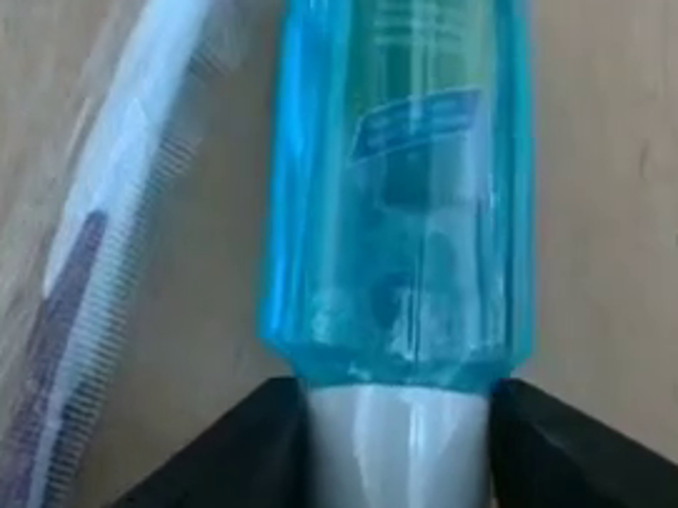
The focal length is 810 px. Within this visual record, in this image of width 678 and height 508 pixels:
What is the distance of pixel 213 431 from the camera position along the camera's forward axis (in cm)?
8.5

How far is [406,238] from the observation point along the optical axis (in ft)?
0.309

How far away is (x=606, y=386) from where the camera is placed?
109mm

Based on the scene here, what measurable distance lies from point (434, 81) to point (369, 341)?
0.107 feet

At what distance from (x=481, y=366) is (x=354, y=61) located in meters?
0.040

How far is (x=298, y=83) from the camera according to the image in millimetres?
102

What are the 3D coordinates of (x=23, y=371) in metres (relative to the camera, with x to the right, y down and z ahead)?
(-0.039, 0.014, 0.097)

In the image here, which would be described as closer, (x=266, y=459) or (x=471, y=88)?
(x=266, y=459)

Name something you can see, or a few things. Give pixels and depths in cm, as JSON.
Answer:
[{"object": "wrapped purple toothbrush", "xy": [98, 216], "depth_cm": 10.2}, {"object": "teal tube", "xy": [391, 143], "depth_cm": 9.7}]

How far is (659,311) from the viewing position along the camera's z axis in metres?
0.113

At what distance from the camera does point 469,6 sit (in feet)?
0.335

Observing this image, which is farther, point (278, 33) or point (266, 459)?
point (278, 33)

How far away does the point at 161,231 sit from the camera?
104 mm

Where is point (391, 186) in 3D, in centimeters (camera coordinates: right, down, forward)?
(0.6, -0.8, 9.6)

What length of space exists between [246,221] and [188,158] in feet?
0.037

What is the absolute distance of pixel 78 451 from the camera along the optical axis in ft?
0.314

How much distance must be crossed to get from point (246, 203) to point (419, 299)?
0.028 m
